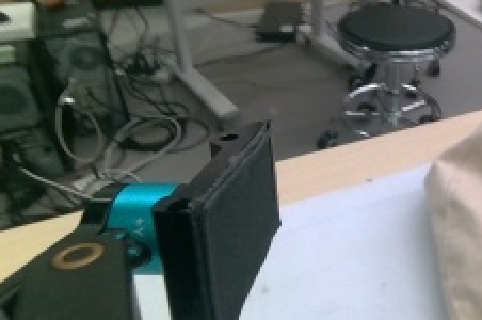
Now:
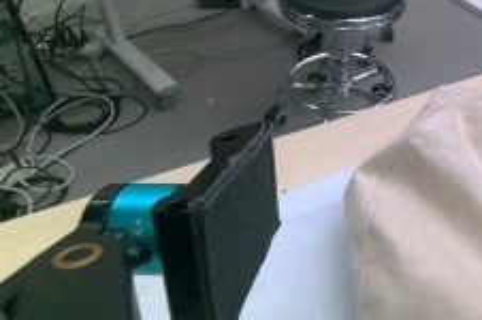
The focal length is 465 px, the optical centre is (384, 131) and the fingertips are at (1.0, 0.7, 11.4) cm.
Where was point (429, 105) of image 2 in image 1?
out of view
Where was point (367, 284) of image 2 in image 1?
[451, 244]
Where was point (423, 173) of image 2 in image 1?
out of view
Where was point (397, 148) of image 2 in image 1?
[471, 141]
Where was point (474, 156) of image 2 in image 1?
out of view
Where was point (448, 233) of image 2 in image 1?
out of view
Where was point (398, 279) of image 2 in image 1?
[477, 239]
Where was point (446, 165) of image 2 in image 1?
out of view
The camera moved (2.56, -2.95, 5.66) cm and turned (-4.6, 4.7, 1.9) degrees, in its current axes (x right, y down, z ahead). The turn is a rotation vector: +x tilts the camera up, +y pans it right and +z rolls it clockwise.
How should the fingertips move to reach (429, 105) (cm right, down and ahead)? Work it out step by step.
Match in image 1: out of view, so can't triangulate
Depth by eye ≈ 32.8 cm
Right of the camera = (x − centre x) × depth ÷ focal length = (429 − 384) × 32.8 ÷ 465 = 3.2 cm
Down from the camera = (y − centre y) × depth ÷ focal length = (105 − 131) × 32.8 ÷ 465 = -1.8 cm
Offset = (right, down, depth) − fingertips = (3.2, -1.8, 32.8) − (1.0, 0.7, 11.4) = (2.2, -2.5, 21.4) cm
Would the fingertips close on that exact spot? no
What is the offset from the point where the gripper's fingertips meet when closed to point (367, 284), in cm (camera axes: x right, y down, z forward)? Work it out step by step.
Match in image 1: (451, 244)
Lens distortion: small
Without the rotation = (451, 244) rotated by (4.6, -4.7, -1.9) degrees = (415, 203)
Shift in y = 203 − 284 = -81 px
Pixels from centre = 203 − 131 = 72 px
Depth = (focal length × move down − pixels from centre × move ahead) ÷ shift = (465 × (-2.95) − 72 × 5.66) ÷ (-81) = (-1371.75 − 407.52) ÷ (-81) = -1779.27 ÷ (-81) = 22.0 cm
Right of the camera = (x − centre x) × depth ÷ focal length = (367 − 384) × 22.0 ÷ 465 = -0.8 cm
Down from the camera = (y − centre y) × depth ÷ focal length = (284 − 131) × 22.0 ÷ 465 = 7.2 cm
Offset = (right, down, depth) − fingertips = (-0.8, 7.2, 22.0) − (1.0, 0.7, 11.4) = (-1.8, 6.5, 10.6) cm
Would the fingertips close on that exact spot? no
